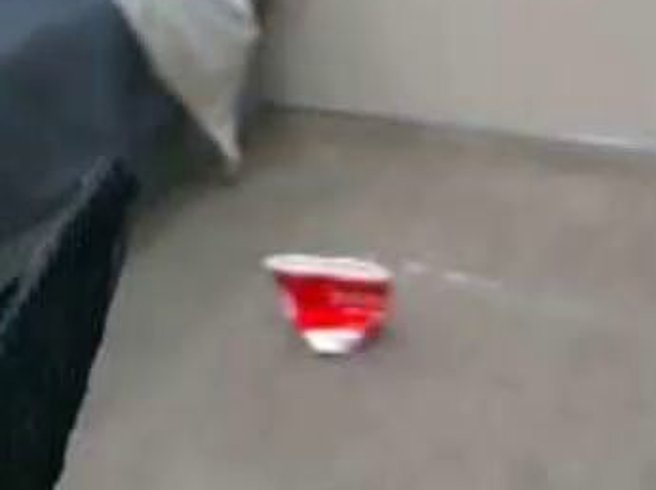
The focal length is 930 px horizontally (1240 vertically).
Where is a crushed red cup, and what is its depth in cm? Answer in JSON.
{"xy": [339, 301], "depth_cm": 111.4}
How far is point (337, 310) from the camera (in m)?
1.115
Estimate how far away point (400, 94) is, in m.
1.658
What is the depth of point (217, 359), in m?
1.118
